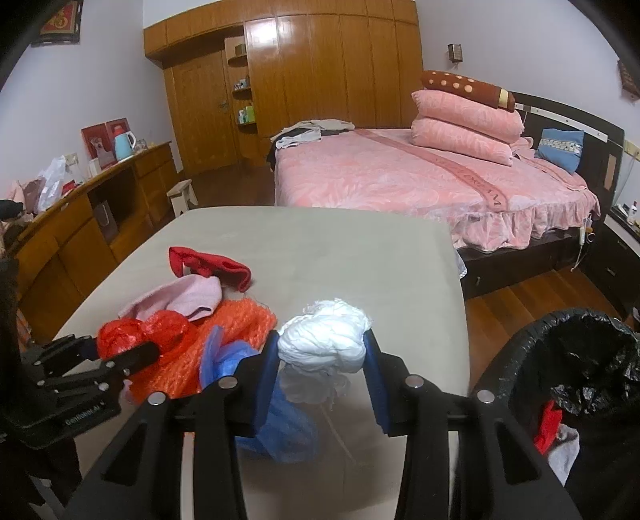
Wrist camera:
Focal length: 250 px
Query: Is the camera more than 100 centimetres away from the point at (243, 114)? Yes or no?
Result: Yes.
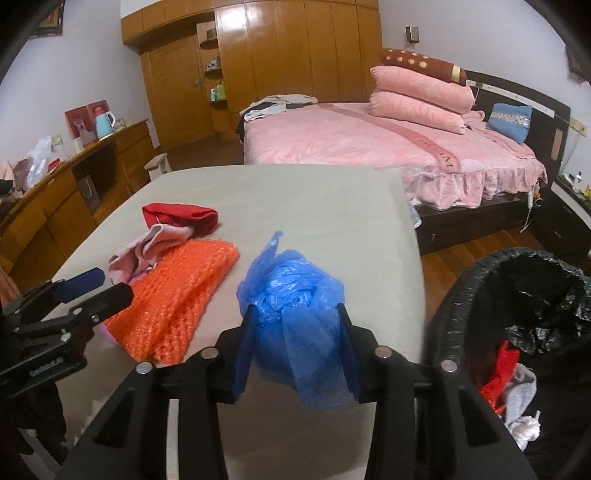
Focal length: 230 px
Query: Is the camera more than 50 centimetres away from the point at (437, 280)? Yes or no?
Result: Yes.
